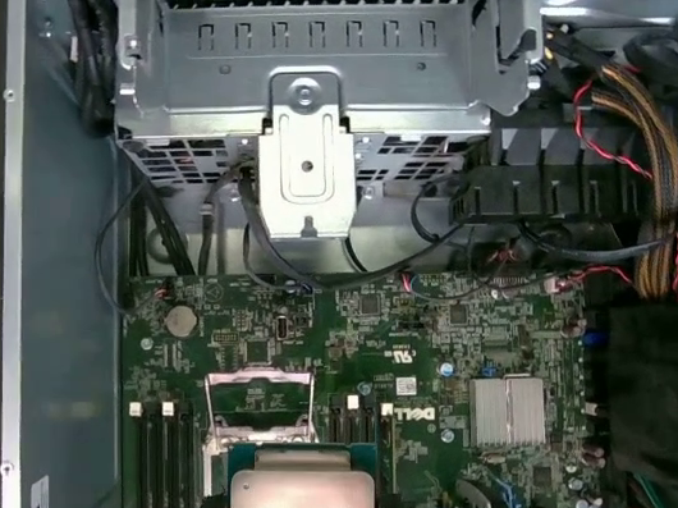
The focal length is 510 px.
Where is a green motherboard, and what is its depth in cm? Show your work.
Pixel: (463, 389)
Opposite edges: (123, 420), (584, 429)
Size in pixels = √((584 - 123)² + (429 - 420)²) = 461 px
True size ≈ 30.0 cm
Depth = focal length × true size / size in pixels = 510 × 30.0 / 461 = 33.2 cm
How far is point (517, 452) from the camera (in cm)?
32.6
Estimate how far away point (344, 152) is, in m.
0.255
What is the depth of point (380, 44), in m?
0.257
